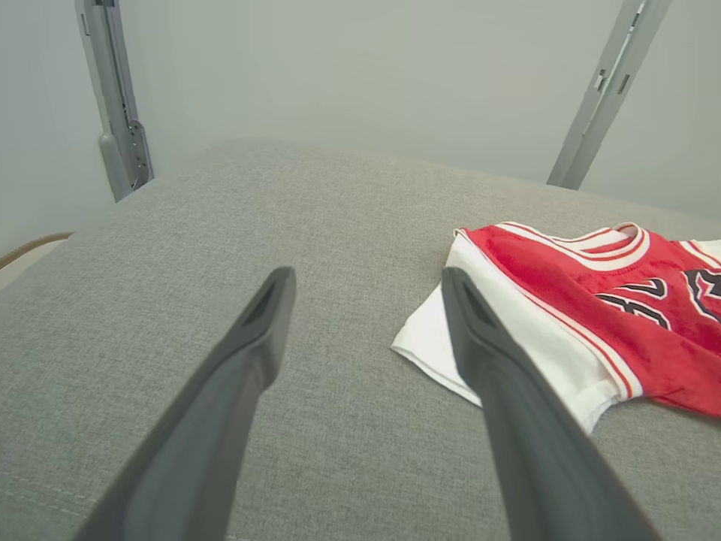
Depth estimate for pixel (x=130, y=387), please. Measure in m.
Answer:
Maybe 0.205 m.
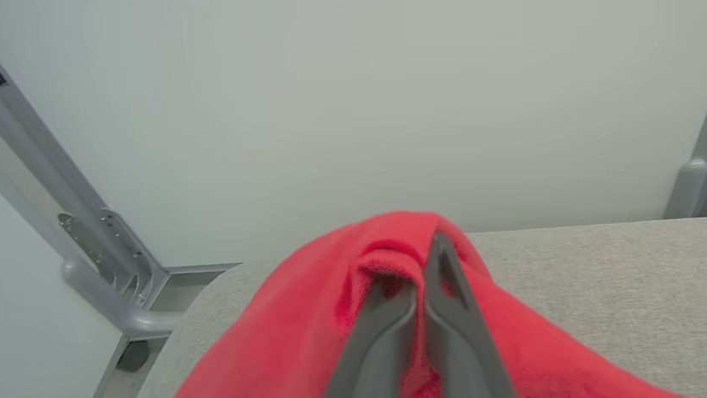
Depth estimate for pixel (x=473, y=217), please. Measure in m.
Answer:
Maybe 0.685 m.
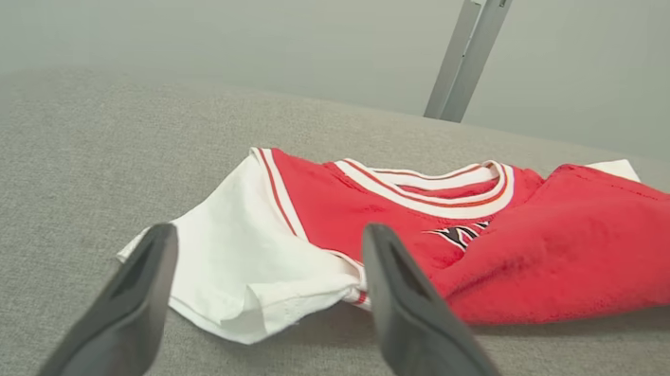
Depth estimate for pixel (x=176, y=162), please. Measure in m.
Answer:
Maybe 0.342 m.
